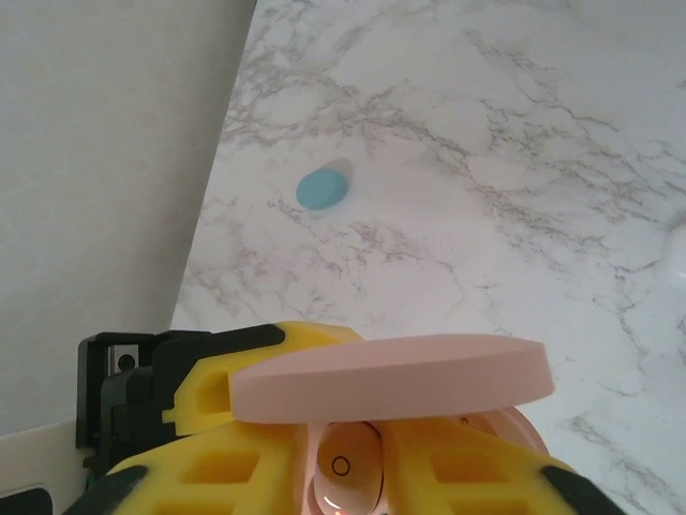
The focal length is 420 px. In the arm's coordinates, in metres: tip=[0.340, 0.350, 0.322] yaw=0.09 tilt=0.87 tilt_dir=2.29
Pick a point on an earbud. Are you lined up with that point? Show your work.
Earbud: at (348, 472)
Where the gripper would land if it went straight down: (349, 416)
Offset right in the picture ≈ 0.001 m
Offset up in the picture ≈ -0.011 m
Picture right, in the arm's axes = (cos(yaw), sin(yaw)) = (cos(0.09), sin(0.09)) = (0.996, 0.090)
Picture up, in the arm's axes = (-sin(yaw), cos(yaw)) = (-0.090, 0.996)
Move = offset right × picture right + offset up × picture up = 0.001 × (0.996, 0.090) + (-0.011) × (-0.090, 0.996) = (0.002, -0.011) m
Target = tip + move = (0.340, 0.350) + (0.002, -0.011) = (0.342, 0.339) m
Length of the move = √(0.002² + (-0.011)²) = 0.011 m
Lined up (within 0.02 m)? 0.011 < 0.02, so yes
